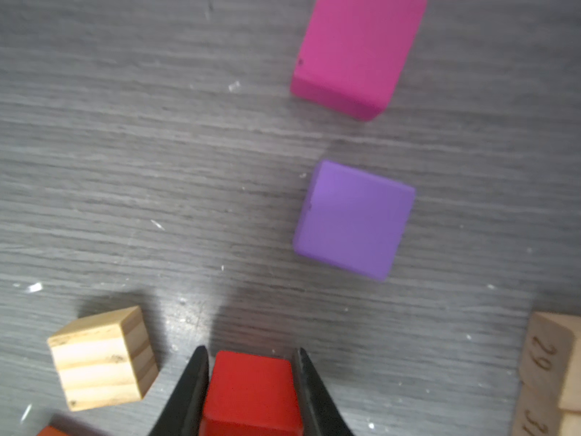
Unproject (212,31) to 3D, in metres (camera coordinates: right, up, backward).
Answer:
(-0.028, 0.062, -0.084)

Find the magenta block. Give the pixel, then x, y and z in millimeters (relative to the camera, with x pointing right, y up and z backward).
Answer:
[353, 56], at (18, 44, -74)

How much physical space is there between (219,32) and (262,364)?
11.5 centimetres

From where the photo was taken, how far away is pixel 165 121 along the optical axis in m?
0.09

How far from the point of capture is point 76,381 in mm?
81

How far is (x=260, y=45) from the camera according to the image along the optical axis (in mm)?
86

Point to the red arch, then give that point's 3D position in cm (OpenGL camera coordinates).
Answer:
[252,384], at (-1.3, -5.3, -8.1)

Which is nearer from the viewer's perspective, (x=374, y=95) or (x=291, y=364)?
(x=374, y=95)

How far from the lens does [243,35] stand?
85 millimetres

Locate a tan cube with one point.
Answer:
[101, 358]

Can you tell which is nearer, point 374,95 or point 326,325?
point 374,95

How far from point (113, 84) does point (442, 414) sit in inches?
6.91

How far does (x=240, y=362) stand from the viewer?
0.09 m

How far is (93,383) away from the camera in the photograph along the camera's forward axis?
81mm

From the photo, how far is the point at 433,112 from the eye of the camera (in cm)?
9.3

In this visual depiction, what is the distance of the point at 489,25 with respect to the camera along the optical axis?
9.1 centimetres

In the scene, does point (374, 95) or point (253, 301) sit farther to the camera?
point (253, 301)

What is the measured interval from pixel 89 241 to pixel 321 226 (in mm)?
92

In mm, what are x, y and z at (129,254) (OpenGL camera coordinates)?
(-66, -14, -91)

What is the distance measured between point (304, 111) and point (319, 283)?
0.06 metres

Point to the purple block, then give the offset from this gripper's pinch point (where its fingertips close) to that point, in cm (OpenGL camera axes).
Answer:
[353, 221], offset (3.3, 5.0, 1.4)
